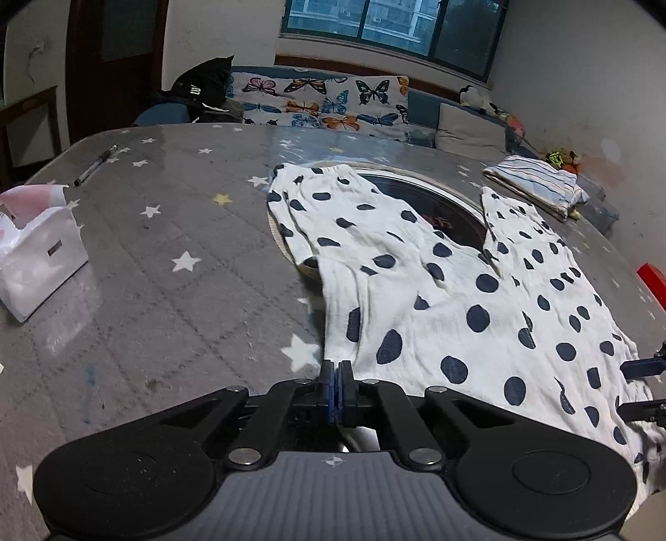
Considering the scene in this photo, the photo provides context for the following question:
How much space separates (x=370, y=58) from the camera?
6.818 ft

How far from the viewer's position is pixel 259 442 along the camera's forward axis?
6.4 centimetres

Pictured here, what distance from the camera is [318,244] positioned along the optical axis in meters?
0.250

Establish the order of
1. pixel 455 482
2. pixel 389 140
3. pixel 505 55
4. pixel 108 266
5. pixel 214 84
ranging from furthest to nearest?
pixel 505 55 > pixel 214 84 > pixel 389 140 > pixel 108 266 > pixel 455 482

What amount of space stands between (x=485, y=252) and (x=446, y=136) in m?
1.984

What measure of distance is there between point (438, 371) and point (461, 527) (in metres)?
0.134

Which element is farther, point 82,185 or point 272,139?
point 272,139

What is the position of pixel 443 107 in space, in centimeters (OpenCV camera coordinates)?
(75.5, -129.0, 180.5)

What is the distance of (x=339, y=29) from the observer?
2037mm

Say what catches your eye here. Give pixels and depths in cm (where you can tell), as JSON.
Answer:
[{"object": "round dark inset", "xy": [429, 208], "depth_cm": 36.8}, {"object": "white tissue box", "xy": [39, 258]}, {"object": "pen", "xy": [95, 165], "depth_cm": 33.0}, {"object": "folded striped garment", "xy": [537, 185], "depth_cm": 50.6}, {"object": "tabletop", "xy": [175, 291], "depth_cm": 20.0}]

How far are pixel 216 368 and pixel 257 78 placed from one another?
195.4cm

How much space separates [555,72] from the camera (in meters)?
1.533

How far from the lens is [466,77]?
2277mm

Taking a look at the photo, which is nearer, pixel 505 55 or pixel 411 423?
pixel 411 423

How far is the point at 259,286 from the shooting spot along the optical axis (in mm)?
220

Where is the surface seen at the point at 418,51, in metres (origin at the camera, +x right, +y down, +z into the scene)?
(0.780, -2.282, 2.220)

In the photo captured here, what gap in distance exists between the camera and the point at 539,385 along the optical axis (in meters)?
0.171

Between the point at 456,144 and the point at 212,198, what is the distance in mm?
2072
